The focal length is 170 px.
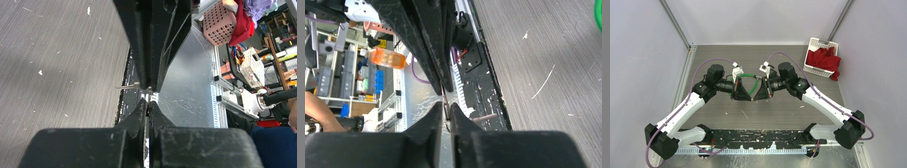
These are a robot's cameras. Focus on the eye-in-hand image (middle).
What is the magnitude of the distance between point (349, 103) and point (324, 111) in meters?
2.80

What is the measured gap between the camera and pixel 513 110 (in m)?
0.37

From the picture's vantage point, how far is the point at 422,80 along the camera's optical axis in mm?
678

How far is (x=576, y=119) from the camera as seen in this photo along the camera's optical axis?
28.7 cm

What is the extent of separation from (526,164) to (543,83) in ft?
1.15

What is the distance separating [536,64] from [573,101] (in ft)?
0.33

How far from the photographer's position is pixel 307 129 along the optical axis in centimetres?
72.5

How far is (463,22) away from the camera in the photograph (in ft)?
1.77

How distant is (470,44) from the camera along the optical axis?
0.50 m

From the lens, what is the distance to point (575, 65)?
0.30 m

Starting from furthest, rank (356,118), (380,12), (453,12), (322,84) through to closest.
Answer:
(322,84) > (356,118) > (453,12) > (380,12)

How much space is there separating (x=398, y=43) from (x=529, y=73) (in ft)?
2.67

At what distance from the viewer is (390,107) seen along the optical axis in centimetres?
89.9

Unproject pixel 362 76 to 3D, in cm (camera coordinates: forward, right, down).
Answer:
(355.9, -199.6, -16.7)

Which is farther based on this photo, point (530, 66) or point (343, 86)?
point (343, 86)

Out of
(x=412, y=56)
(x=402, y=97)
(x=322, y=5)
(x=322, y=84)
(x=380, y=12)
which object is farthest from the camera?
(x=322, y=84)

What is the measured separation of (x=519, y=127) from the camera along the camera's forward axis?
0.36m

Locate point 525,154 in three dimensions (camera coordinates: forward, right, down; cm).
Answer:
(3.2, 1.4, 1.4)

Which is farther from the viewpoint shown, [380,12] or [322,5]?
[322,5]

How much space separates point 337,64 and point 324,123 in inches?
133.27

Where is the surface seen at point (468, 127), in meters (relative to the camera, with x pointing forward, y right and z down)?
(0.087, 0.008, 0.023)

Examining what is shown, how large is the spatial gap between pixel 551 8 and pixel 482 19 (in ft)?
0.63

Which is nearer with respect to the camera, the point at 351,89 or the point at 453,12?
the point at 453,12
